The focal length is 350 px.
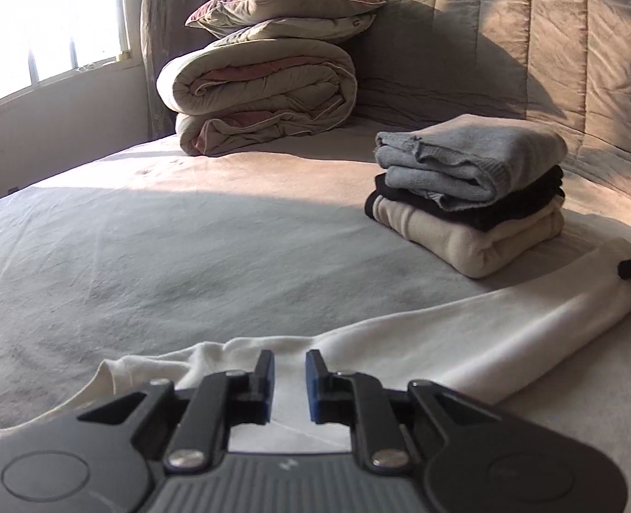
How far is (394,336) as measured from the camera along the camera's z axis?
237mm

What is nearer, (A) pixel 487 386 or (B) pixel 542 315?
(A) pixel 487 386

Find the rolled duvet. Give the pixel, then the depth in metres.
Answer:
(260,96), 0.808 metres

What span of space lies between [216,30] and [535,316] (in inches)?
51.21

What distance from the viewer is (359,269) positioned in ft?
1.028

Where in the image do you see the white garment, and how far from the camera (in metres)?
(455, 343), 0.228 metres

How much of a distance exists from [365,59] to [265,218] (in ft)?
2.577

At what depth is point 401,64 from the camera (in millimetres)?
840

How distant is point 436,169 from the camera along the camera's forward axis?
0.935 ft

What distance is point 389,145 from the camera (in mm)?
352

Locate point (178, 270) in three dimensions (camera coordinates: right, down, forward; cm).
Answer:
(-14.0, 1.3, 33.7)

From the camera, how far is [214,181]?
0.586 m

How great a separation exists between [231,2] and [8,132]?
1.820 metres

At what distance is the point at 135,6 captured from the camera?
1.594 m

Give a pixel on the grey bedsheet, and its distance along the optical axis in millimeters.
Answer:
[153,264], 352 millimeters

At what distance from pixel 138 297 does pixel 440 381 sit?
0.272m

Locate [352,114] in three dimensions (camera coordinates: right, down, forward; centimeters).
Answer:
(11.6, -42.2, 97.2)

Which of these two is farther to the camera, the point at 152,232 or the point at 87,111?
the point at 87,111

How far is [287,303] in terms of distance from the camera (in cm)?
28.1

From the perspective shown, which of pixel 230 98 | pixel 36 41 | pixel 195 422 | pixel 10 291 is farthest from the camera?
pixel 36 41
